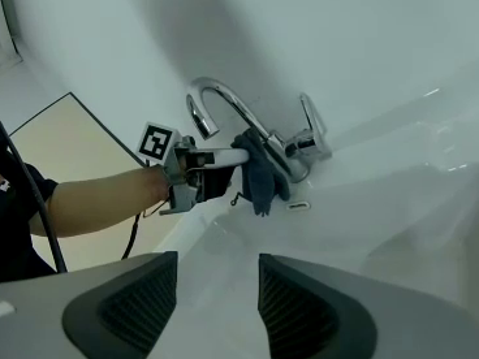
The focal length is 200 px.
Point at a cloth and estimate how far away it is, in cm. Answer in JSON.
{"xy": [259, 172], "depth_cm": 31.9}
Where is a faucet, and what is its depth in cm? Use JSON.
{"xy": [242, 111], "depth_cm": 34.1}
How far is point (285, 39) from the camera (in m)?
0.28
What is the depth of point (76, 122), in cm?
101.8
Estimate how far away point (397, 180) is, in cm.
20.8
